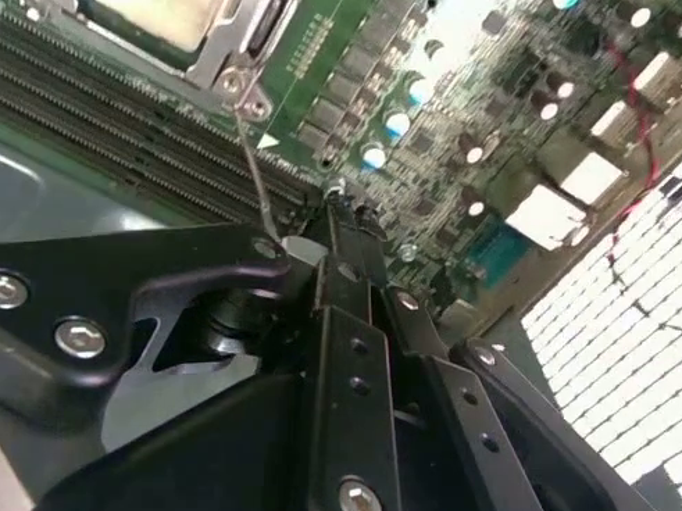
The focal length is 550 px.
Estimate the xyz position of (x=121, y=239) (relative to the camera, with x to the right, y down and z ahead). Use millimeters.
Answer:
(-36, -3, 89)

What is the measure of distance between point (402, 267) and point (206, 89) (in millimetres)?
107

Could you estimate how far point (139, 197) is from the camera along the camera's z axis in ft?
0.71

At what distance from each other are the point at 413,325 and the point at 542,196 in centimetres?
9.5

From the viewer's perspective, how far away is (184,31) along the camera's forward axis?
177 millimetres

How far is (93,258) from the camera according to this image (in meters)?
0.08

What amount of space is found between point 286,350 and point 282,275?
0.01 metres

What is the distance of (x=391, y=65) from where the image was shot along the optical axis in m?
0.19

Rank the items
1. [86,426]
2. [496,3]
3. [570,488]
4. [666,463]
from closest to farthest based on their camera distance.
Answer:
[86,426] → [570,488] → [666,463] → [496,3]

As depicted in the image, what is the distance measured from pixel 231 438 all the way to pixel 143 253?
3.5 cm

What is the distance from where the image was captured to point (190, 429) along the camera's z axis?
0.07 metres

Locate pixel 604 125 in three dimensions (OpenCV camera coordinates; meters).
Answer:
(0.088, -0.043, 0.189)

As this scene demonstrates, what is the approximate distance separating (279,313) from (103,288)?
0.135ft

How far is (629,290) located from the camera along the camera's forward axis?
0.17 m

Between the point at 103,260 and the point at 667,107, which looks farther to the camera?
the point at 667,107

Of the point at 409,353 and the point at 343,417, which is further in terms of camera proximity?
the point at 409,353

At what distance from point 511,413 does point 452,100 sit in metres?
0.13

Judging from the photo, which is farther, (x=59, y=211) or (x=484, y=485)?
(x=59, y=211)

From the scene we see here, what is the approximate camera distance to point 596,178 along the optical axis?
18.6 centimetres

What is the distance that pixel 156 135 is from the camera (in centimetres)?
20.2

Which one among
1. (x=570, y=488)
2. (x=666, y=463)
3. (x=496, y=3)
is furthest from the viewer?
(x=496, y=3)

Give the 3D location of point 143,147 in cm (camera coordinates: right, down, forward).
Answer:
(-7.5, -4.1, 20.4)

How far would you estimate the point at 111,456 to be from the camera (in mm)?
61
